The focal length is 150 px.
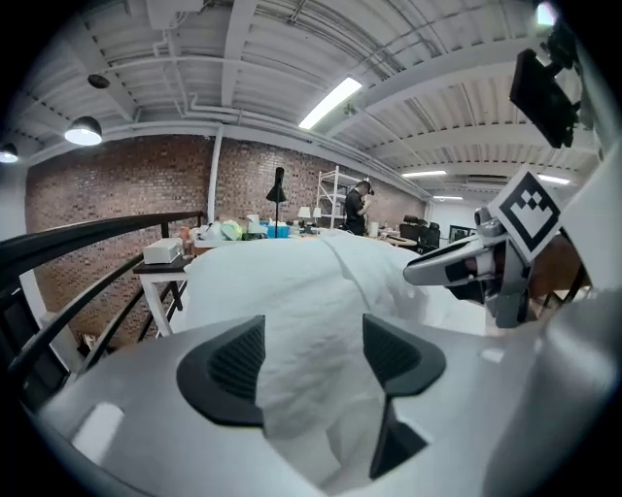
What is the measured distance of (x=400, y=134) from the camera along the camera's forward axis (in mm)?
2489

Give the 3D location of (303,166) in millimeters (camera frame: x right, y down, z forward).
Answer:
(-245, -1698, 2949)

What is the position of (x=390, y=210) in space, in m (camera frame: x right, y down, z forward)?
(2.603, -1.217, 4.730)

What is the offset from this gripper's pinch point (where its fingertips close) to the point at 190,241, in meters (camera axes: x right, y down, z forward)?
(-0.688, -0.075, 0.559)

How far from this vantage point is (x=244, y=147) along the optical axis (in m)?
2.287

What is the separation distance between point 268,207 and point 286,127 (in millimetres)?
1526

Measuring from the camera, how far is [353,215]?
2068 mm

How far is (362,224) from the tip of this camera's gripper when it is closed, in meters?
2.158

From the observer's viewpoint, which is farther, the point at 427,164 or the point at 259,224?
the point at 427,164

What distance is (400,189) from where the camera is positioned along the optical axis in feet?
16.033

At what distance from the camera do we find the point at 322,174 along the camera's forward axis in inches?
125.44

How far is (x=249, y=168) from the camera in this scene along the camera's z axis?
95.48 inches

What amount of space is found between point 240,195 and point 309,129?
1759mm

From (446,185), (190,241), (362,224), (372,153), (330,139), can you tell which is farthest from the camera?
(446,185)

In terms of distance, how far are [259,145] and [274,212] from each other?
4.461ft

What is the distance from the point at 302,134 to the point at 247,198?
160.3cm

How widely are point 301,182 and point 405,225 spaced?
8.026 ft

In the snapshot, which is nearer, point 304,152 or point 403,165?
point 304,152

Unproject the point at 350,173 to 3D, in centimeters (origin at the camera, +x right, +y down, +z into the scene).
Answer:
(92.6, -189.6, 360.2)

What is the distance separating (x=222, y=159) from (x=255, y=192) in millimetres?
861

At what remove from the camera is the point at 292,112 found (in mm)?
2176

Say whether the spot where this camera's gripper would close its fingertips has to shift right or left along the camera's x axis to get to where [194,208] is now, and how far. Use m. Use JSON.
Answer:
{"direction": "left", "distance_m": 2.092}

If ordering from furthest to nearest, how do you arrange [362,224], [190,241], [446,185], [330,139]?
[446,185] → [330,139] → [362,224] → [190,241]

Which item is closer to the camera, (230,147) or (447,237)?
(230,147)

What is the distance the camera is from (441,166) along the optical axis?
3.192 metres

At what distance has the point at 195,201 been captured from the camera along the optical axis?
6.857 ft
